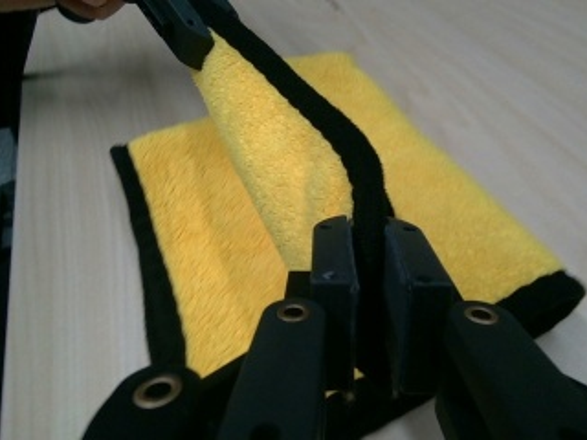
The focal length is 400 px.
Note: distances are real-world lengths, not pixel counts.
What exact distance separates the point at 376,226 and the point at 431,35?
24.9 cm

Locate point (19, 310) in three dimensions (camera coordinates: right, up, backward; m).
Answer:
(-0.130, -0.043, -0.200)

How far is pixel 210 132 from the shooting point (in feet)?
0.798

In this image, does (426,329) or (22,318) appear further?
(22,318)

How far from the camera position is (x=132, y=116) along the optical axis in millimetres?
284

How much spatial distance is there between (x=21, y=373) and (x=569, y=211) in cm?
25.4

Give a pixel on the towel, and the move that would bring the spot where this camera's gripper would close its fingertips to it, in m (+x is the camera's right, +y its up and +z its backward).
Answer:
[448, 211], offset (0.054, 0.010, -0.068)

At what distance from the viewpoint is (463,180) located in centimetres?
19.1

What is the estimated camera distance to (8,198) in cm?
134.2

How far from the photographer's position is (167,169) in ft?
0.759

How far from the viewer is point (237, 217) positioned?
0.204 m

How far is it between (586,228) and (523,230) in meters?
0.033

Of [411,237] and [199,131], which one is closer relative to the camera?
[411,237]

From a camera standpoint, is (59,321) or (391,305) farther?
(59,321)

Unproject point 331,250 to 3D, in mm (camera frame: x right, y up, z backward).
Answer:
(8, -6, -79)

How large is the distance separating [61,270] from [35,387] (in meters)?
0.059

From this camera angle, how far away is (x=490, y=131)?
21.5 cm

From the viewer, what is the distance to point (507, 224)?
0.167 metres
